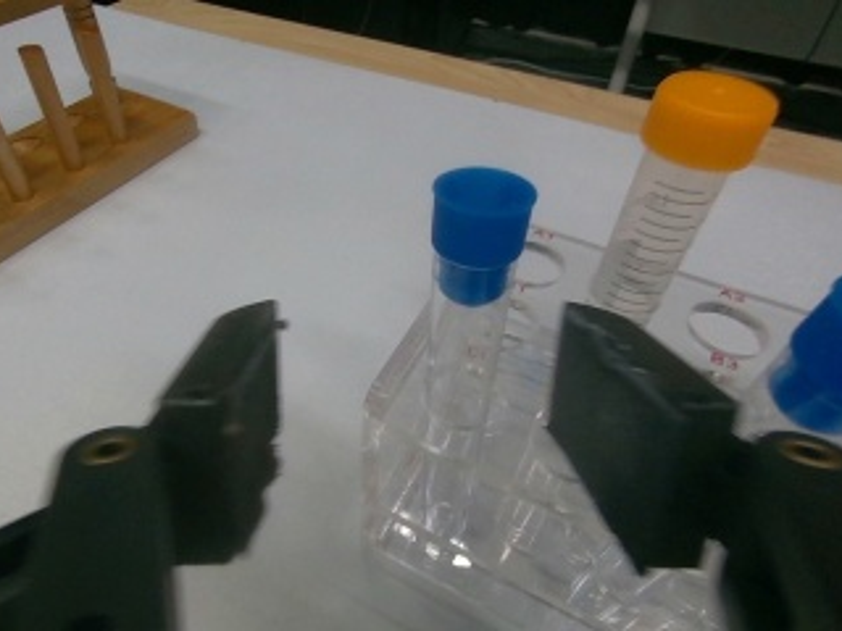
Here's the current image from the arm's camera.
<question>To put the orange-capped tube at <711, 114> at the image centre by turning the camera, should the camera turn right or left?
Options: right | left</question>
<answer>right</answer>
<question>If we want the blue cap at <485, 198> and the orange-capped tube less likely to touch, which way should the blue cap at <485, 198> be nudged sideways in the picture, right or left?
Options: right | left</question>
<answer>left</answer>
